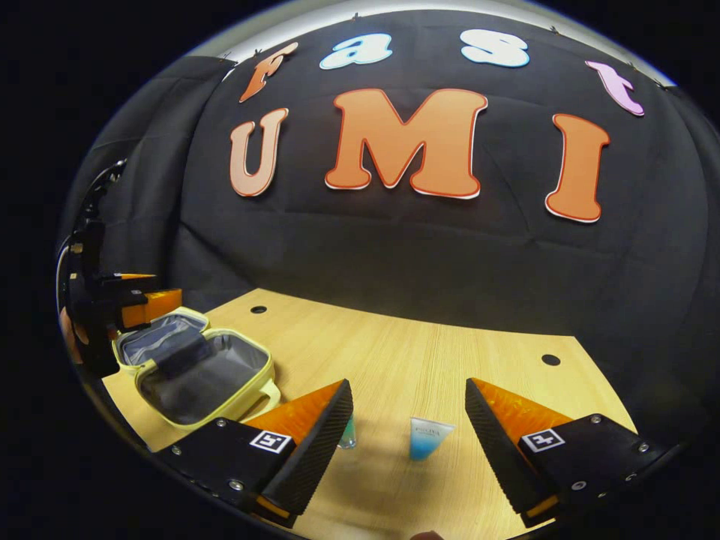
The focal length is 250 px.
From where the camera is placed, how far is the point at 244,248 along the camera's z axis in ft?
2.473

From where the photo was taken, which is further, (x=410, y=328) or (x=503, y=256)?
(x=410, y=328)

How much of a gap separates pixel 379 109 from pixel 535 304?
66.6 cm

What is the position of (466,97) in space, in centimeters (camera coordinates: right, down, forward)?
(20.5, -43.9, 35.9)

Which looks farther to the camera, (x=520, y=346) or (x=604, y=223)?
(x=520, y=346)

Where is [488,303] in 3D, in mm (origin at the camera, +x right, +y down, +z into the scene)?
(313, 94, 525)

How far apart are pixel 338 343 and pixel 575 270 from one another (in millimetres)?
607

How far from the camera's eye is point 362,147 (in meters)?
0.499

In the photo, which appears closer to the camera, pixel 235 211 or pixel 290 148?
pixel 290 148

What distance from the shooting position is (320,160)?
554 mm

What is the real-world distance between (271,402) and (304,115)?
75.2cm

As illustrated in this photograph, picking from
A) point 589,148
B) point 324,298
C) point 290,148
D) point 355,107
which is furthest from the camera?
point 324,298

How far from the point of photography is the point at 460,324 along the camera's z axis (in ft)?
1.909

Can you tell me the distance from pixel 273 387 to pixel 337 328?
283 mm

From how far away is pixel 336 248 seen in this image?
628mm

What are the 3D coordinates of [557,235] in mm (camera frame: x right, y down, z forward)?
(426, -91, 392)

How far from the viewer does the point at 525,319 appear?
0.502 meters

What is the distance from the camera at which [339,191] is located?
1.848ft

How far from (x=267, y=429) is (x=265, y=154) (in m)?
0.754

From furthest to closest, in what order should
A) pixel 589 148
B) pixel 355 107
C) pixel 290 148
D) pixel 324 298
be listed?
1. pixel 324 298
2. pixel 290 148
3. pixel 355 107
4. pixel 589 148

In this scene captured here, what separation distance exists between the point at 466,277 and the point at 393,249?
189 millimetres

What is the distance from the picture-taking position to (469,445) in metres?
0.242

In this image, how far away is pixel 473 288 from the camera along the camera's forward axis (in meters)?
0.526
